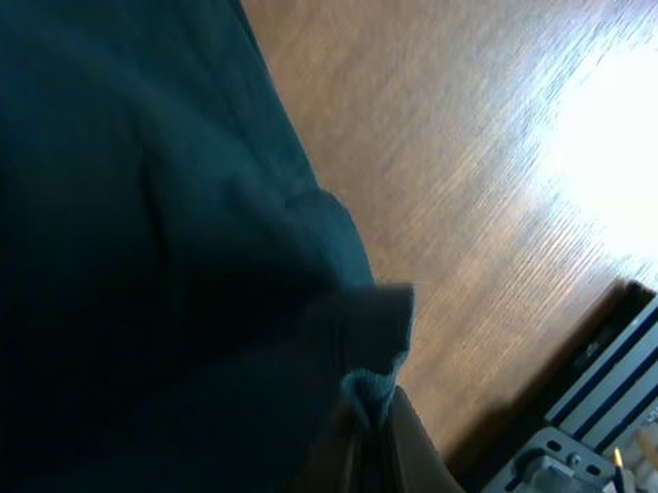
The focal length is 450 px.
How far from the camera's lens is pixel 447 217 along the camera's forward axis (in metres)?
0.253

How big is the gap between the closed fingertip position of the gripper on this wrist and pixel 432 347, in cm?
19.4

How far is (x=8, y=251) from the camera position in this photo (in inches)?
10.34

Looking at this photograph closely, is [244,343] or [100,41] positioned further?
[244,343]

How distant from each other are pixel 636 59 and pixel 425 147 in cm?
12.4

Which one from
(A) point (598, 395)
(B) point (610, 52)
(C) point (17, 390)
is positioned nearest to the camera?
(B) point (610, 52)

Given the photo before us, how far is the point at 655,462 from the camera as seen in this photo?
3.828 feet

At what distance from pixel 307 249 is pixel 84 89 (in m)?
0.140

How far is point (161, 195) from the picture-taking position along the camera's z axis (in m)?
0.249

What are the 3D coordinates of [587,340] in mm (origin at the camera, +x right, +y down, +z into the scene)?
(167, 61, 272)

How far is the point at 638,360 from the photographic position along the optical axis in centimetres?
25.6

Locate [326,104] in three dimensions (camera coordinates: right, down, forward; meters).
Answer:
(-0.001, -0.075, 0.237)

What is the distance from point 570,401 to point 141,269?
272mm

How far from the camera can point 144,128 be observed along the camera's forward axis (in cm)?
24.0

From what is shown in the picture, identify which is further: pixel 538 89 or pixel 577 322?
pixel 577 322

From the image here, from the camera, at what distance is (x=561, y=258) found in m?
0.258

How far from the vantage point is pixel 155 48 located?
0.233 meters

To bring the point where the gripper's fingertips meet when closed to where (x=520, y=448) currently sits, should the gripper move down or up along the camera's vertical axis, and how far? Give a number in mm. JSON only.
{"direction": "down", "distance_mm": 91}

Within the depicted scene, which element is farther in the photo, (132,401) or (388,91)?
(132,401)

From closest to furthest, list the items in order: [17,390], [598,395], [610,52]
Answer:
1. [610,52]
2. [598,395]
3. [17,390]

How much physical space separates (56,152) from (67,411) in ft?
0.520

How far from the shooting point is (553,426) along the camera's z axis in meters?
0.257

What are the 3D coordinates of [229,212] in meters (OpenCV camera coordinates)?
(-0.053, -0.018, 0.248)

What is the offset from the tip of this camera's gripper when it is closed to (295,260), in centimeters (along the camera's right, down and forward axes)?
(-2.7, -2.7, 15.7)

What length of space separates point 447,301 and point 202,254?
0.481ft

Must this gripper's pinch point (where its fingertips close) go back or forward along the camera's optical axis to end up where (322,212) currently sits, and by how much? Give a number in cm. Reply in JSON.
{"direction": "forward", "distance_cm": 15.6}

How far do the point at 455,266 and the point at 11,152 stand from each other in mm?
250
